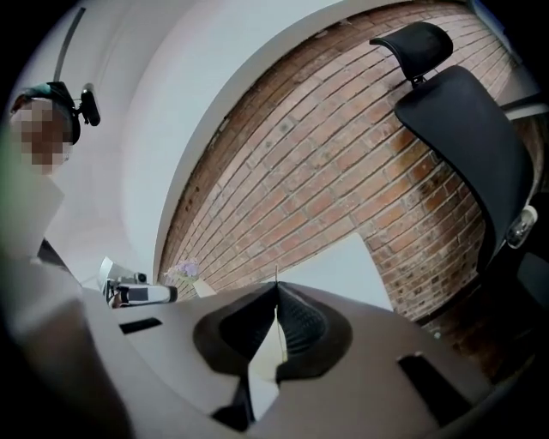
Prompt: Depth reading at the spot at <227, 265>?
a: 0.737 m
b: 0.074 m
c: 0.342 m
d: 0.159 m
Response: a

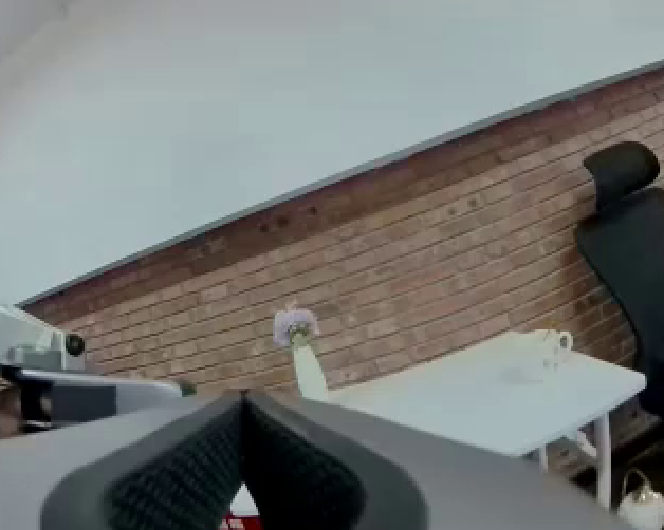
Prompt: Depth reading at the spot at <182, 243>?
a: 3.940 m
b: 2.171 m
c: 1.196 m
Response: c

